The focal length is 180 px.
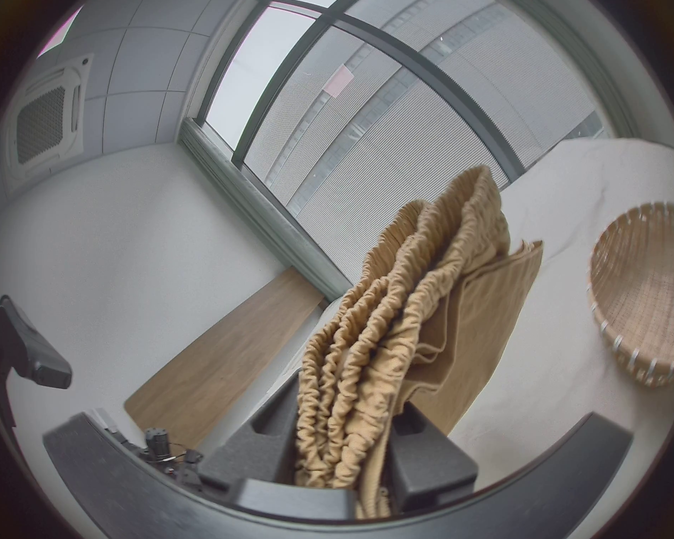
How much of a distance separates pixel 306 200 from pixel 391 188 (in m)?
0.672

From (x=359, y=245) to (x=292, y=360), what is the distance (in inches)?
36.65

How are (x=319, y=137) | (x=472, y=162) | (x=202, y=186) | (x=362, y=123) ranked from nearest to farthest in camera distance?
(x=472, y=162) < (x=362, y=123) < (x=319, y=137) < (x=202, y=186)

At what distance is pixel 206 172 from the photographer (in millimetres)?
1427

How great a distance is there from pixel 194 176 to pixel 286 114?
105.5 cm

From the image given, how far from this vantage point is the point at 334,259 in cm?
156.1

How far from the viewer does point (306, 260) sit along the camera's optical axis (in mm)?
1447

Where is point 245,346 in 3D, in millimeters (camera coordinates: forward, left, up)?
(977, 543, -457)

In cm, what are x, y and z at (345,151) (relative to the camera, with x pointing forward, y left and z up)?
(112.7, -5.9, 79.9)

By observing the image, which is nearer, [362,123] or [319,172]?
[362,123]

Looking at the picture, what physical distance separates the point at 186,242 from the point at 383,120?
5.134 feet

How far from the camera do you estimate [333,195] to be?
1316mm

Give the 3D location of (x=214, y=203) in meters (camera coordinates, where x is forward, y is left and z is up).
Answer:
(1.400, 1.088, 0.589)

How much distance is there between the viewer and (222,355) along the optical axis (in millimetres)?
870

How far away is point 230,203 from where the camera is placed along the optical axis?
1.491 metres

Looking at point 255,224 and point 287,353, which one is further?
point 255,224

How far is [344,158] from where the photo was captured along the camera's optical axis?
1151 mm

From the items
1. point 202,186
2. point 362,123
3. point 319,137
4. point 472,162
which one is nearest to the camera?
point 472,162

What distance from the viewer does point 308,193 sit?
1.388m

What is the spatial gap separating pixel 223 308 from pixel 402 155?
4.896 ft

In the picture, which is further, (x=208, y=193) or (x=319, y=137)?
(x=208, y=193)

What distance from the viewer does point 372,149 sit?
105.4cm

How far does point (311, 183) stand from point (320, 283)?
31.43 inches
